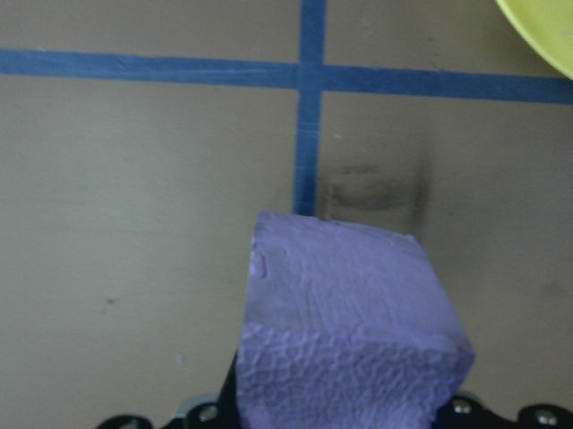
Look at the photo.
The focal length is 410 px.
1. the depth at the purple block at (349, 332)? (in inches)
4.2 inches
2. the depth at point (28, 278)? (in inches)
7.9 inches
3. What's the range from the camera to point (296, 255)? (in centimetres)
13.6 centimetres
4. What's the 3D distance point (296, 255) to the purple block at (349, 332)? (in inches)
1.4 inches
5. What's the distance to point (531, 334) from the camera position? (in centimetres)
20.2 centimetres
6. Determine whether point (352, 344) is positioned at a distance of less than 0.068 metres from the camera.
No
